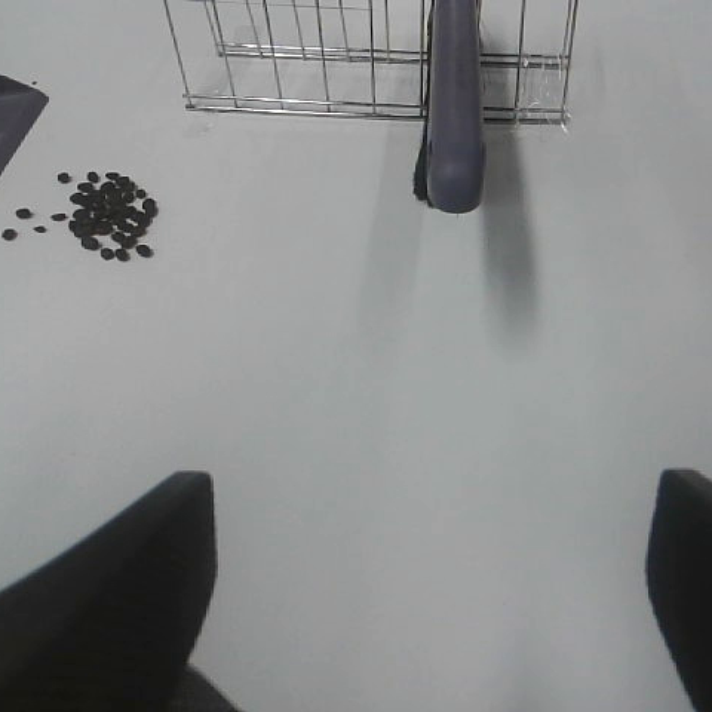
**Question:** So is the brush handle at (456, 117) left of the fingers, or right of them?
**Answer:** right

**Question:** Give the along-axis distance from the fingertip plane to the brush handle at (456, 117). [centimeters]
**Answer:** roughly 26.3 cm

